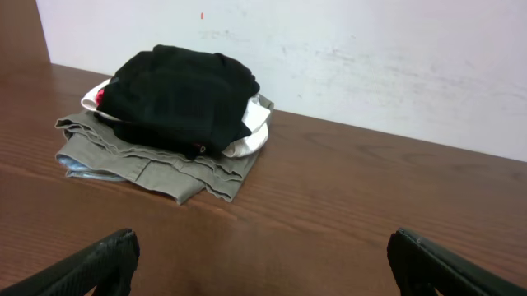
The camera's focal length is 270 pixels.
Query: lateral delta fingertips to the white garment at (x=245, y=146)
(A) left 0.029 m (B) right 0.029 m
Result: (A)
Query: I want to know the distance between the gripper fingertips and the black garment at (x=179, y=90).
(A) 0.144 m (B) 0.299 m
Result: (B)
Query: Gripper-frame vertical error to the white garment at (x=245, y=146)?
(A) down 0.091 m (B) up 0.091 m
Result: (A)
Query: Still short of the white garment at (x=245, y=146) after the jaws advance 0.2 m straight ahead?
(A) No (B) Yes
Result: (B)
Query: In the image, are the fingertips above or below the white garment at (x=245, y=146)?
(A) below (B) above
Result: (A)
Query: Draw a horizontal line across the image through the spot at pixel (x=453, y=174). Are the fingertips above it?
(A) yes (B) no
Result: (B)
